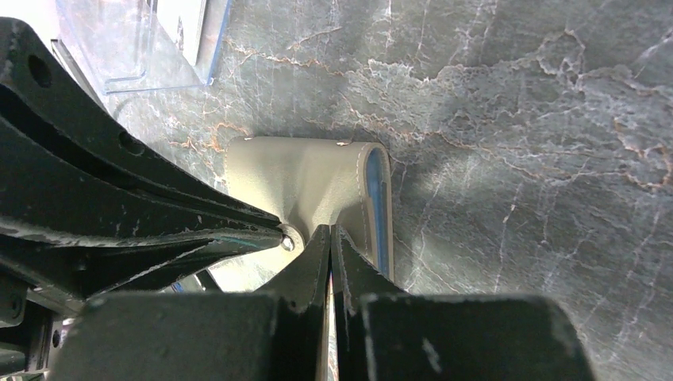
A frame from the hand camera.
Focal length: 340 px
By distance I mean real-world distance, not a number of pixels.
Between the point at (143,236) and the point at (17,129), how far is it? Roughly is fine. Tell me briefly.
About 41 mm apart.
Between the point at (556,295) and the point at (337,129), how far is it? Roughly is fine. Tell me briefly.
About 103 mm apart.
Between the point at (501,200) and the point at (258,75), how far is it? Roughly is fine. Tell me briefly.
About 140 mm apart.
